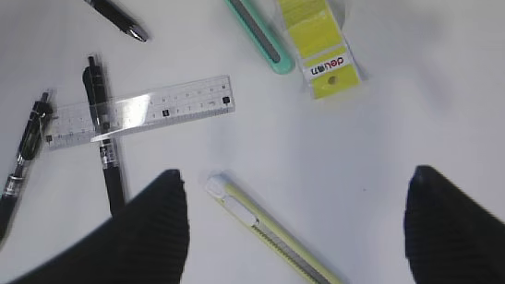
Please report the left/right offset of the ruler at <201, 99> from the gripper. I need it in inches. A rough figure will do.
left: 3 in
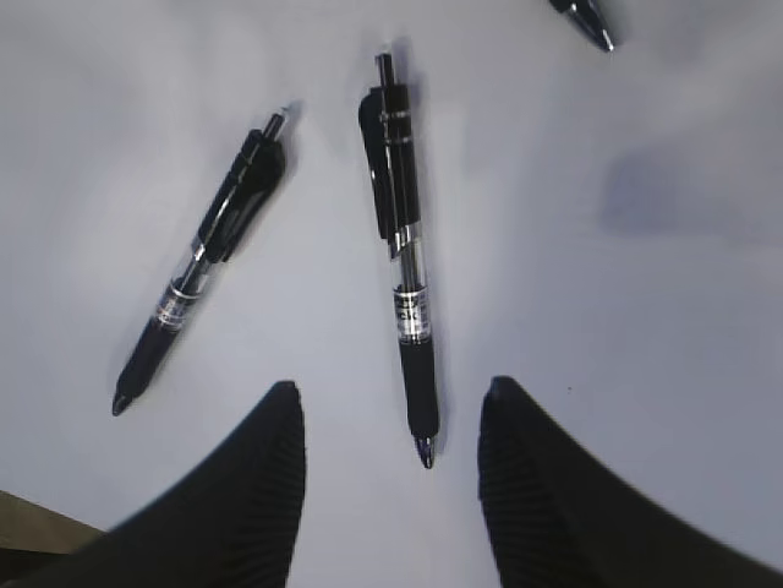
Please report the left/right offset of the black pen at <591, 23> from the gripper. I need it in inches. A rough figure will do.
right: 2 in
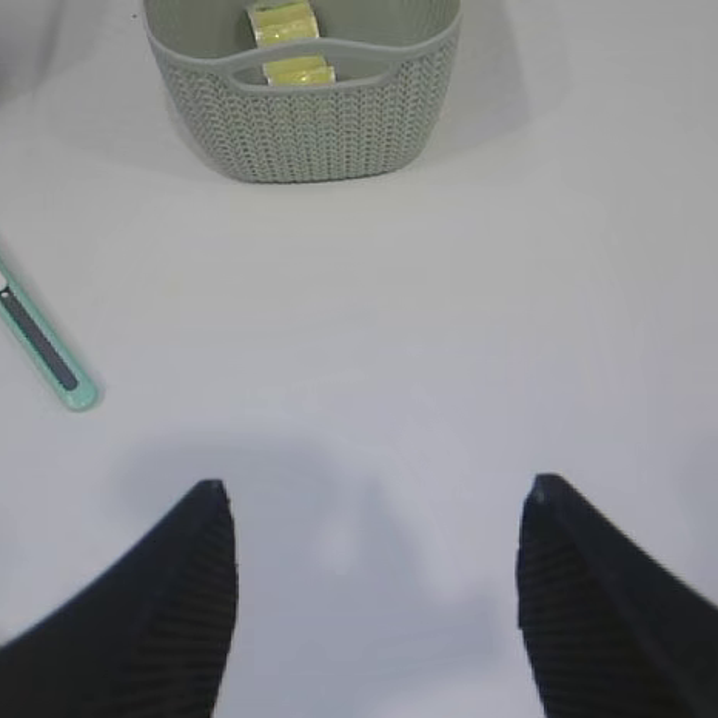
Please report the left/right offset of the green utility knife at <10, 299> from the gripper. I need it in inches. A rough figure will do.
left: 7 in
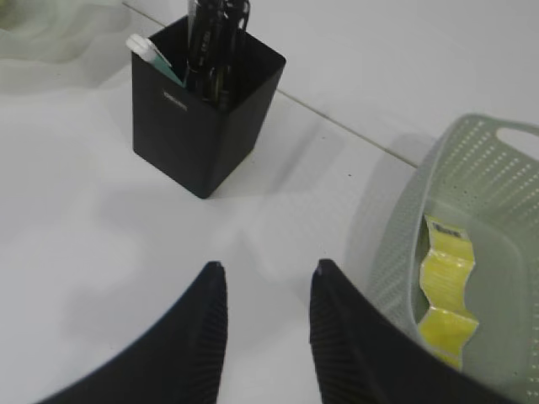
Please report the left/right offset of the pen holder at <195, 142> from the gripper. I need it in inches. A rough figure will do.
left: 2 in
